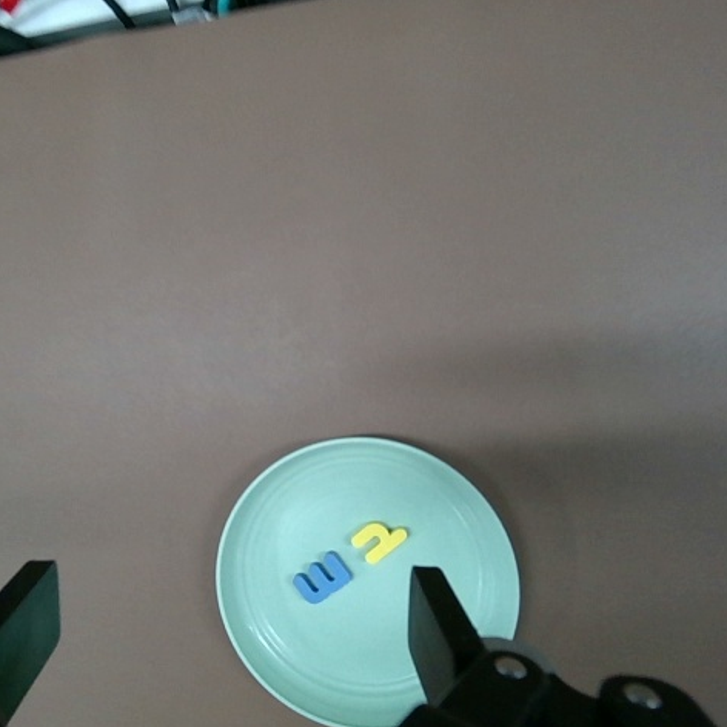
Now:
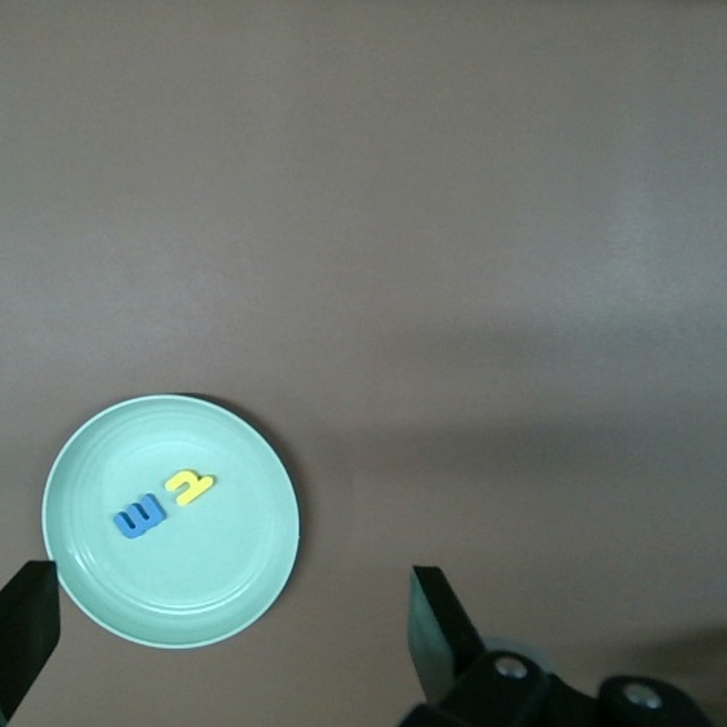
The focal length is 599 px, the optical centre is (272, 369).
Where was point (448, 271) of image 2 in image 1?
[673, 271]
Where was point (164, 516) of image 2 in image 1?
[350, 576]
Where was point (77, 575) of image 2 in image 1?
[256, 648]
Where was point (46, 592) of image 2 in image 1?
on the gripper
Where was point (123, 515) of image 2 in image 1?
[304, 576]
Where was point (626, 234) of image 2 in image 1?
out of view
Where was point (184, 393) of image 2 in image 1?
[365, 434]
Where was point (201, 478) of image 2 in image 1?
[392, 530]
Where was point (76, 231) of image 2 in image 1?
[233, 265]
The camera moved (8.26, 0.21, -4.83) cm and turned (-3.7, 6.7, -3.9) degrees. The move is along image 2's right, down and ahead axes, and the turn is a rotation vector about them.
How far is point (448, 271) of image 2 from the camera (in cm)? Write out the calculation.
Match in image 1: (673, 271)
Lens distortion: small
With the camera's turn undone = (673, 271) rotated by (3.7, -6.7, 3.9) degrees = (589, 263)
Disparity in x = 589 - 448 = 141 px
Pixels from centre = 589 - 272 = 317 px
Depth = (focal length * move right - pixels from centre * move ahead) / disparity = (599 * 8.26 - 317 * (-4.83)) / 141 = (4947.74 - (-1531.11)) / 141 = 6478.85 / 141 = 45.9 cm
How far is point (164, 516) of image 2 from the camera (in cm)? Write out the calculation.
Match in image 1: (350, 576)
Lens distortion: small
With the camera's turn undone = (350, 576) rotated by (3.7, -6.7, 3.9) degrees = (266, 535)
Disparity in x = 266 - 164 = 102 px
Pixels from centre = 266 - 272 = -6 px
Depth = (focal length * move right - pixels from centre * move ahead) / disparity = (599 * 8.26 - (-6) * (-4.83)) / 102 = (4947.74 - 28.98) / 102 = 4918.76 / 102 = 48.2 cm
